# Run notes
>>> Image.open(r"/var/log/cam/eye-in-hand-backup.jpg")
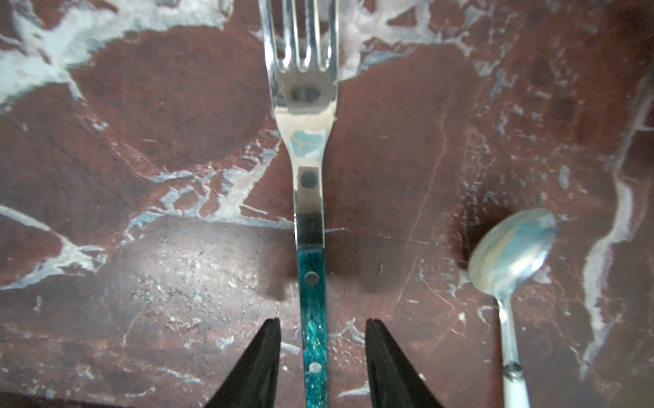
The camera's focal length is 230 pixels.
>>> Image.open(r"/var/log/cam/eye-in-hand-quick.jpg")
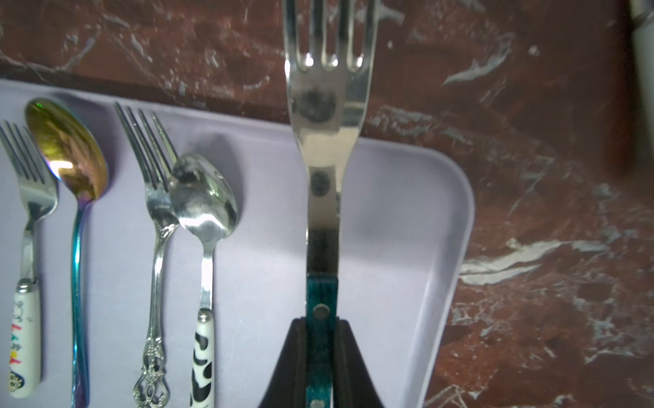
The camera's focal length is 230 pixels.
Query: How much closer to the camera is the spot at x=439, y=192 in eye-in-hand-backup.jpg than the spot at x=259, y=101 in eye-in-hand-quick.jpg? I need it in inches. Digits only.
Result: 1.2
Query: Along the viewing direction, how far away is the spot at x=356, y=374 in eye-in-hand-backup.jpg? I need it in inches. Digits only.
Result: 4.9
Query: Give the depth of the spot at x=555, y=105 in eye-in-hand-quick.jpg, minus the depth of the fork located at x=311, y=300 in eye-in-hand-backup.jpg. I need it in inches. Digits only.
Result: 0.9
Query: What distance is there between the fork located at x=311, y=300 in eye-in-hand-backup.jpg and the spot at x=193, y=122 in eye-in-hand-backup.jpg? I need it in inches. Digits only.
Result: 3.3
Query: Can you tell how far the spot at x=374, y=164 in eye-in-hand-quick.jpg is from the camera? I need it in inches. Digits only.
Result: 5.2
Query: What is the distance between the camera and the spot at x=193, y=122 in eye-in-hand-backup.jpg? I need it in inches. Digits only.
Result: 3.4
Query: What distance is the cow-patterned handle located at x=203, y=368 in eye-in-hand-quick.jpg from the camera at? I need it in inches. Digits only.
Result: 5.9
